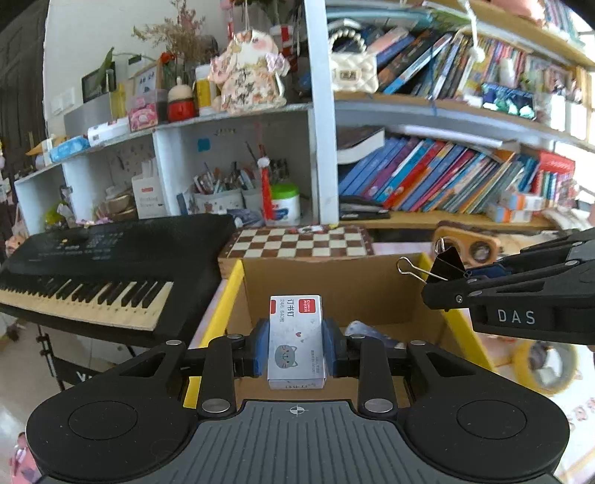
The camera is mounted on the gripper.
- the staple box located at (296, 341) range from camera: 140 millimeters
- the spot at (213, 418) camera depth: 55 millimeters
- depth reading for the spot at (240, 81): 461 millimeters
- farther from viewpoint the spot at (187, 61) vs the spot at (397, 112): the spot at (397, 112)
